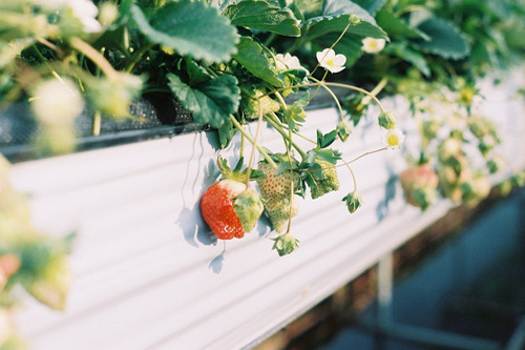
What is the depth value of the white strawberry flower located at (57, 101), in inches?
about 15.2 inches
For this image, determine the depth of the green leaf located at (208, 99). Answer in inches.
about 21.4 inches
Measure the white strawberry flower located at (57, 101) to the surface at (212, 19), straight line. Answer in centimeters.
about 13.6 centimeters
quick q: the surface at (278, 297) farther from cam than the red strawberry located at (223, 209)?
yes
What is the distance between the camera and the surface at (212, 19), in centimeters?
about 49.0 centimeters
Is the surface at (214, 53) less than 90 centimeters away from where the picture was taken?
yes
